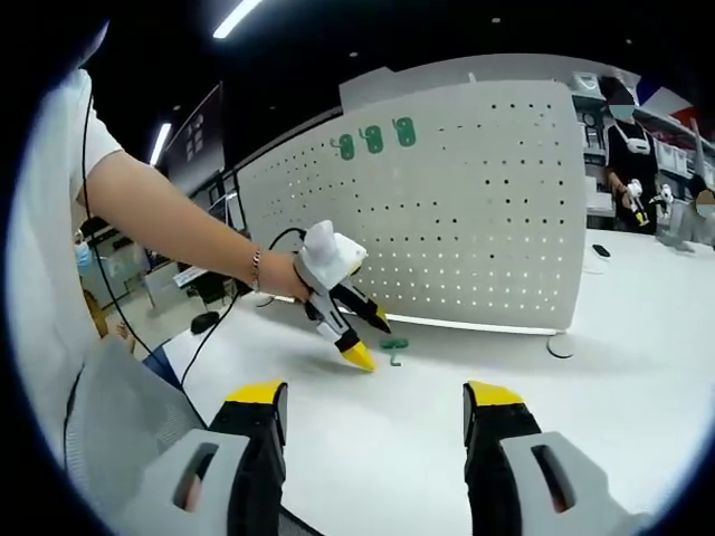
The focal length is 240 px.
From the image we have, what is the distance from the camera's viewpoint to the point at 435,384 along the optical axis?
27.2 centimetres

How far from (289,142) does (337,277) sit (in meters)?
0.313

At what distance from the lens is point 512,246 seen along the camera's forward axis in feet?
0.924

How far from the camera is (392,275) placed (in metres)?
0.403

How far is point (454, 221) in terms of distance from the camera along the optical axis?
31.5 cm

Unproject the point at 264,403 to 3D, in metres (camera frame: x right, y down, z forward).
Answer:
(-0.042, 0.051, 0.076)

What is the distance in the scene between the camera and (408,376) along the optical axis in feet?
0.974

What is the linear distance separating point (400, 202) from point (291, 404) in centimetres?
33.1

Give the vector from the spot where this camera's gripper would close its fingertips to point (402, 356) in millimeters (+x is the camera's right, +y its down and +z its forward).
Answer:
(37, 68, 211)

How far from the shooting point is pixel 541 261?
0.266 meters

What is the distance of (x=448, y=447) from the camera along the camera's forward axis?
0.184 meters

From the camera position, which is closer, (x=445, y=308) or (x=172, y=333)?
(x=445, y=308)

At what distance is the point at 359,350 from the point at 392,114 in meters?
0.338

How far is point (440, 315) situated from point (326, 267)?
8.41 inches

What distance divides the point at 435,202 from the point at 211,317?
615 millimetres

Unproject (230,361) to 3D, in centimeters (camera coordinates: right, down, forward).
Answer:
(-27.1, 16.8, 37.8)

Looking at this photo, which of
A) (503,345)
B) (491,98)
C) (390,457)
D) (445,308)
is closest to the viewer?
(390,457)

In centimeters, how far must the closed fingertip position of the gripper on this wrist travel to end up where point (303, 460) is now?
18.0

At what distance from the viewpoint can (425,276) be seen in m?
0.372

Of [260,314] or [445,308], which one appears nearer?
[445,308]

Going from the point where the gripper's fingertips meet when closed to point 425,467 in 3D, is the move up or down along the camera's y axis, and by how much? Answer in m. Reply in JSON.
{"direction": "down", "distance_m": 0.132}

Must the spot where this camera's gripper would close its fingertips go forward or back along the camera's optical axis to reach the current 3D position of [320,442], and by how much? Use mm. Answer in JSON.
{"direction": "forward", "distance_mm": 86}

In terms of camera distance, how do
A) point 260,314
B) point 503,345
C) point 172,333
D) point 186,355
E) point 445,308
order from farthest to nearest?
point 172,333, point 260,314, point 186,355, point 445,308, point 503,345

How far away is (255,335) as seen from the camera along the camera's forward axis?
45.8 cm

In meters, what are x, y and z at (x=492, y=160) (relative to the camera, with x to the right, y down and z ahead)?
(0.157, -0.148, 0.251)

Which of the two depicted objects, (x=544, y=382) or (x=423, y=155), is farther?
(x=423, y=155)

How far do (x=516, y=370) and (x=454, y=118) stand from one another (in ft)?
1.133
